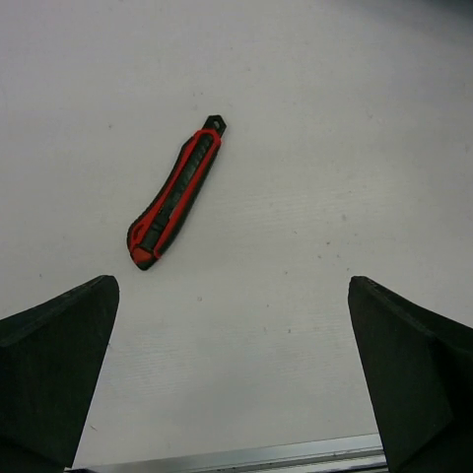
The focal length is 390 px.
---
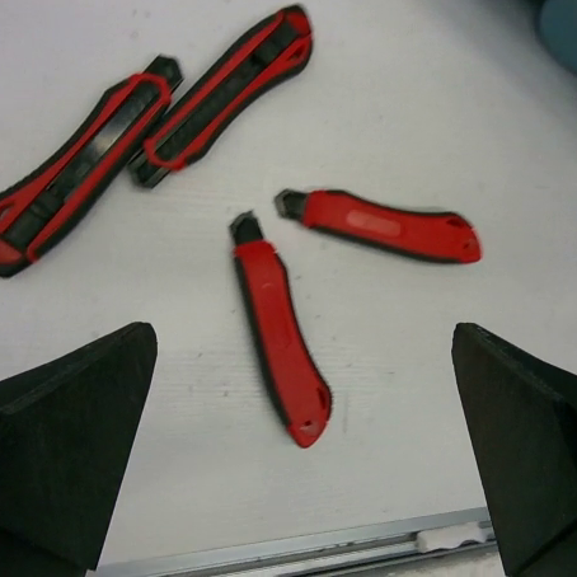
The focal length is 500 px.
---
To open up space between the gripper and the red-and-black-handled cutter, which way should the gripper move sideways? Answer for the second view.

right

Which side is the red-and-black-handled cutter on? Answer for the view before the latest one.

left

